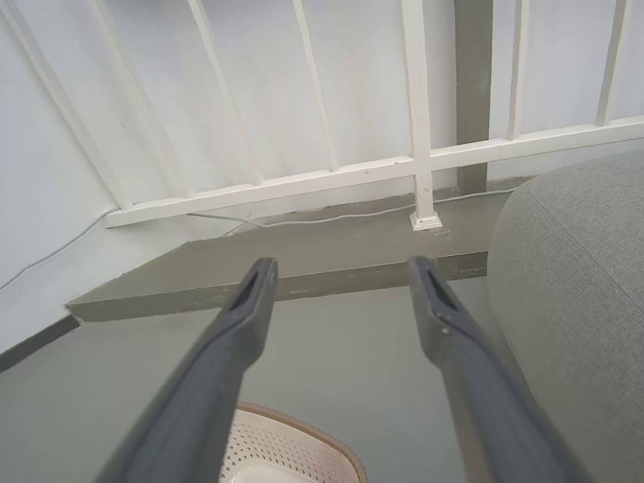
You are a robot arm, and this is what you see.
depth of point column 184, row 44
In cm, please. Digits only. 85.9
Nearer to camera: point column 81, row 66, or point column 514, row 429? point column 514, row 429
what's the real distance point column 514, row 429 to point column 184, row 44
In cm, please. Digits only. 105.2
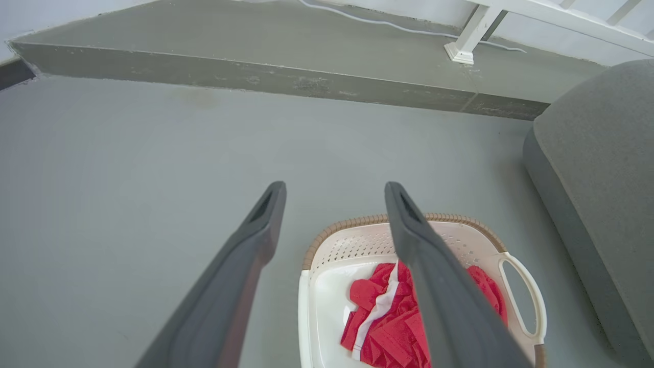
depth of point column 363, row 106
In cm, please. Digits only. 63.2
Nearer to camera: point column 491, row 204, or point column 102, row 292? point column 102, row 292
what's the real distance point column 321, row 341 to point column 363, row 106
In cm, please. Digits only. 50.7
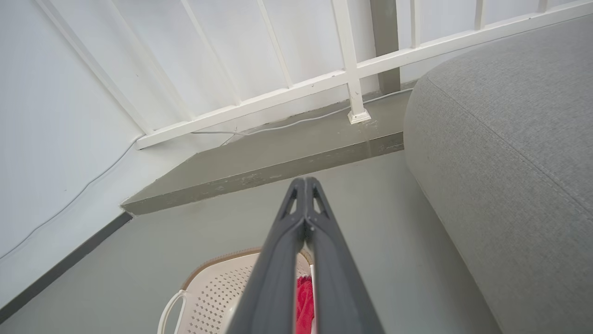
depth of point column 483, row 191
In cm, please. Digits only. 27.3
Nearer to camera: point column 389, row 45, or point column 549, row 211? point column 549, row 211
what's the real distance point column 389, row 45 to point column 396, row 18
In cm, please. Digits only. 8.7
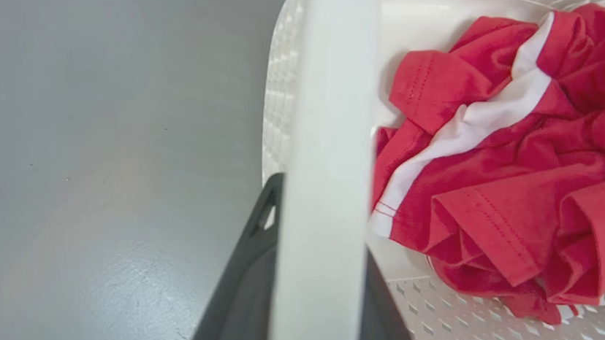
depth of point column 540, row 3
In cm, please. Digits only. 20.2
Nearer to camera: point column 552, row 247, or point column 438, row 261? point column 552, row 247
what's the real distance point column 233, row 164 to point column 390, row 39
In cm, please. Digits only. 11.7
